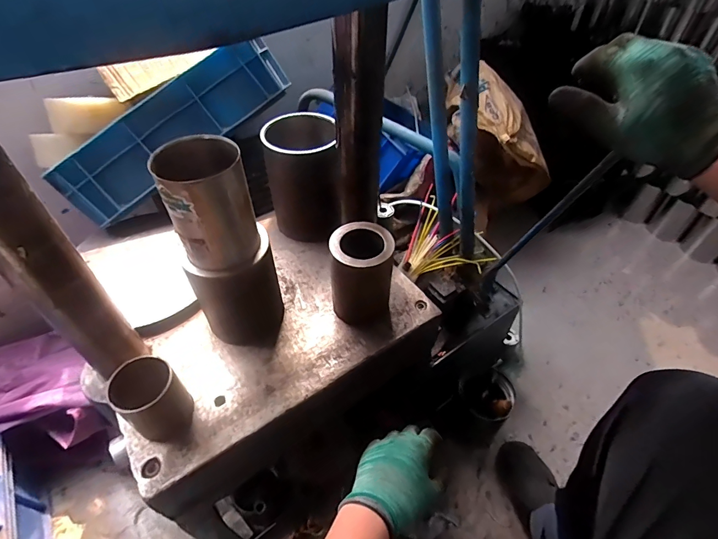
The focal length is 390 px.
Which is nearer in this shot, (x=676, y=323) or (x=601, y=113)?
(x=601, y=113)

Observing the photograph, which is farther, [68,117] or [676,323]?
[676,323]

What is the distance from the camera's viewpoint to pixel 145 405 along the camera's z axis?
17.03 inches

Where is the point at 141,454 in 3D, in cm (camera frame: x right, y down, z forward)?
(-26.2, 22.3, 47.3)

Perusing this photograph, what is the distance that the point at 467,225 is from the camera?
0.71 meters

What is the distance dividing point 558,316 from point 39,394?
4.099 ft

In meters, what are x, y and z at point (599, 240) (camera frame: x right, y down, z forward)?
(0.847, -0.104, 1.386)

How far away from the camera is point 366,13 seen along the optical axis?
0.42 m

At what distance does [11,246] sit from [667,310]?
4.731 ft

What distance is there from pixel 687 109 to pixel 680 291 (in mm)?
1116

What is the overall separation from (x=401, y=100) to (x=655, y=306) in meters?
0.98

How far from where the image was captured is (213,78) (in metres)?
0.67

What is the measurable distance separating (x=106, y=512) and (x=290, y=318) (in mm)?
624

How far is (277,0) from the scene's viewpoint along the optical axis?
375 millimetres

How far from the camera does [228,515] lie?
77.9 cm

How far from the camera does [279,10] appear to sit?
38.1cm

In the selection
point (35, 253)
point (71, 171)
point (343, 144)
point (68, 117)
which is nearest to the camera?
point (35, 253)

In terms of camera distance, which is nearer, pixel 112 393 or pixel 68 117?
pixel 112 393

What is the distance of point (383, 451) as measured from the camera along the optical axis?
481 mm

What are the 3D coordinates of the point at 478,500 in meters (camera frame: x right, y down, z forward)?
(0.249, 0.480, 0.819)

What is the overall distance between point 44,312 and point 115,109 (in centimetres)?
47.7

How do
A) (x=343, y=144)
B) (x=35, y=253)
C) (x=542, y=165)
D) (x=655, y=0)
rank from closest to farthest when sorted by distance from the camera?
(x=35, y=253)
(x=343, y=144)
(x=542, y=165)
(x=655, y=0)

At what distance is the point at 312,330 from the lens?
59.3cm
